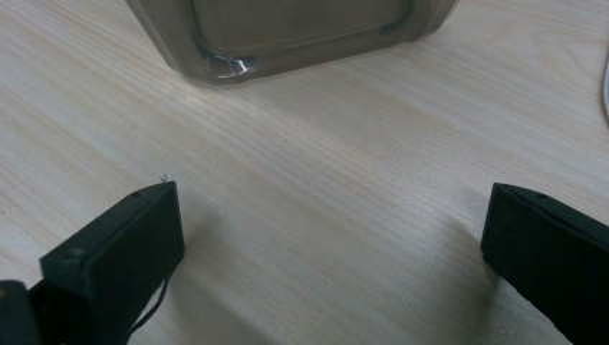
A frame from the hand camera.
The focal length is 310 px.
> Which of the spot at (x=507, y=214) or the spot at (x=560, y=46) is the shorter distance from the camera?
The spot at (x=507, y=214)
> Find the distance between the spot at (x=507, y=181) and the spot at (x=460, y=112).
Approx. 1.2 inches
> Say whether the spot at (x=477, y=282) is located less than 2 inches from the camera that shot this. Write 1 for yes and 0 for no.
0
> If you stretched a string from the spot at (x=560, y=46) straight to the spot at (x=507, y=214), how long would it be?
Approx. 4.4 inches
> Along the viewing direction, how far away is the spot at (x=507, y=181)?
Approx. 4.2 inches
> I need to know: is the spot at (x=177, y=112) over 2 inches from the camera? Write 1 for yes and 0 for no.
1
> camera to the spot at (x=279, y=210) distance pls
Approx. 4.0 inches
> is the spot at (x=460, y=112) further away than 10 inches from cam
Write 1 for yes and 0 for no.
0
